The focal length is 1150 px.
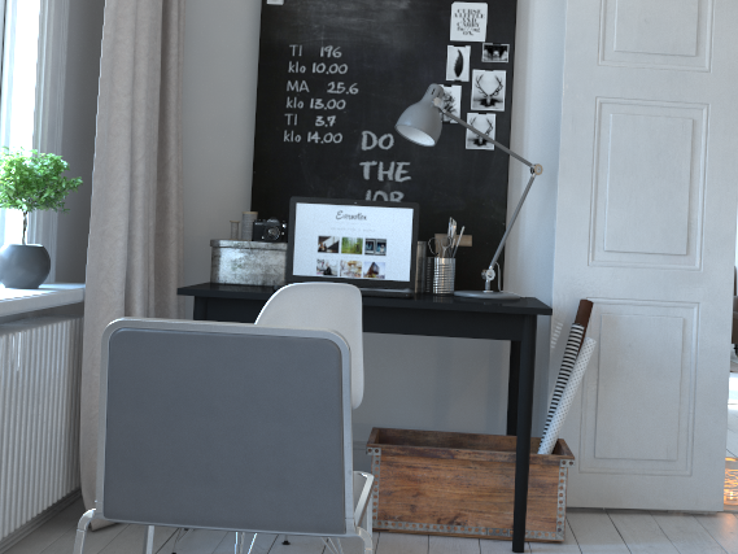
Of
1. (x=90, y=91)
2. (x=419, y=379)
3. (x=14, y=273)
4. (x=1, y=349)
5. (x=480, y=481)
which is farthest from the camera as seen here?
(x=419, y=379)

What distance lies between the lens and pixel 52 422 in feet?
11.2

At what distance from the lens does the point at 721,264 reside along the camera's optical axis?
4157mm

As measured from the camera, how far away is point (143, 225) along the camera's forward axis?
366 cm

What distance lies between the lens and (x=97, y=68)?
13.4 feet

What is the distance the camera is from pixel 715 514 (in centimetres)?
424

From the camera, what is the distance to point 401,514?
374cm

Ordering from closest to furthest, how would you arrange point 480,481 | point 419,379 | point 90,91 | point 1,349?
point 1,349 < point 480,481 < point 90,91 < point 419,379

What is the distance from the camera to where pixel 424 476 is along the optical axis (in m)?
3.73

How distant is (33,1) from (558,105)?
191cm

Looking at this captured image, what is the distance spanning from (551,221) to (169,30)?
1.55 meters

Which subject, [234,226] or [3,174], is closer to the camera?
[3,174]

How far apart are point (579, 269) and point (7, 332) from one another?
2024 millimetres

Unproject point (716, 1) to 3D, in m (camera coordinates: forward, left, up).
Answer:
(4.11, -1.26, 0.99)

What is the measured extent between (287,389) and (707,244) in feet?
8.54

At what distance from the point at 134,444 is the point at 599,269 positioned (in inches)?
97.2

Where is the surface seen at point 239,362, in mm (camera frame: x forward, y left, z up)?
(1941, 218, -143)

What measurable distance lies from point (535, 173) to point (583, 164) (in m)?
0.18

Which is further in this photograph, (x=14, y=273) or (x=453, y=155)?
(x=453, y=155)

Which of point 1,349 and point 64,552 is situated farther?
point 64,552

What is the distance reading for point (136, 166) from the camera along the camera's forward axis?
143 inches

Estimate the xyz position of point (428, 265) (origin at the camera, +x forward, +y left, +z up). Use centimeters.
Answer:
(401, -21, 4)

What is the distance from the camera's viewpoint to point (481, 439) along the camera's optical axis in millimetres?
4008
